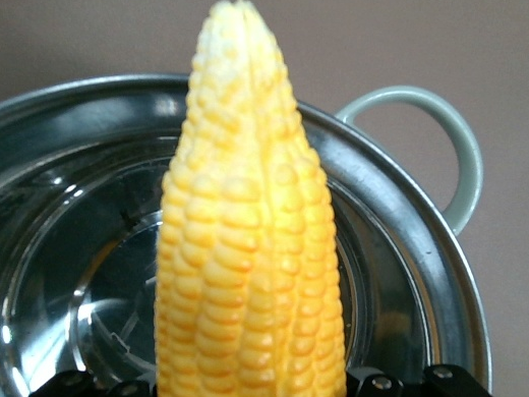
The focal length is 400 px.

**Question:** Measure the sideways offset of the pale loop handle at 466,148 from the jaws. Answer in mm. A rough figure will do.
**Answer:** right: 79 mm

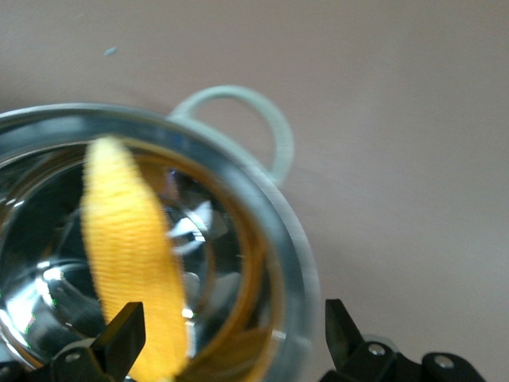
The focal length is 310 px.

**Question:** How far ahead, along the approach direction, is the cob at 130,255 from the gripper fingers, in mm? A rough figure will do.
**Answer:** roughly 30 mm

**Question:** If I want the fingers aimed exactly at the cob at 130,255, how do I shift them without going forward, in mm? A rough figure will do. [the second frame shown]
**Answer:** left: 67 mm, up: 17 mm

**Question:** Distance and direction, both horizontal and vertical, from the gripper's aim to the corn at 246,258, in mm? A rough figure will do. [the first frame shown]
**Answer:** left: 0 mm, up: 55 mm

